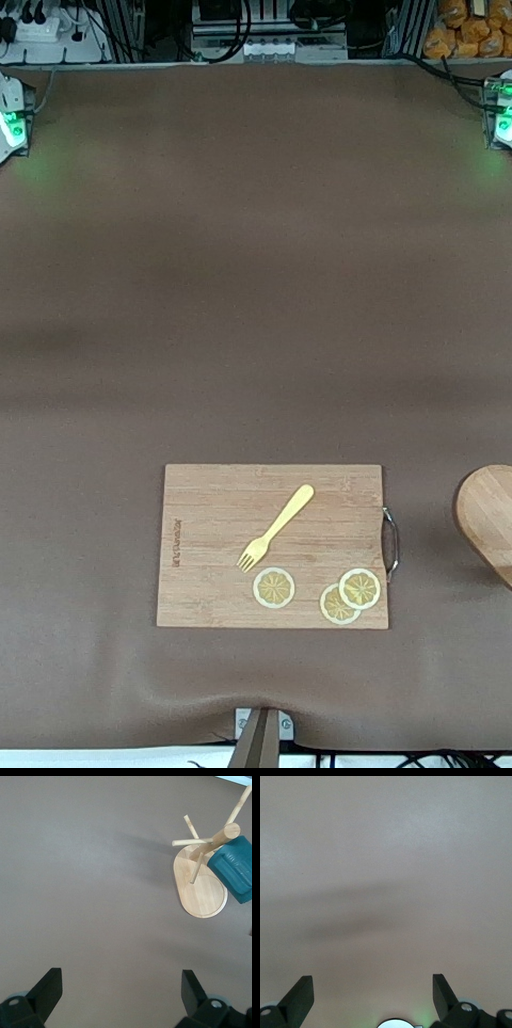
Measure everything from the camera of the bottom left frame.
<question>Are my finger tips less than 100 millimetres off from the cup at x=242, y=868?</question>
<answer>No</answer>
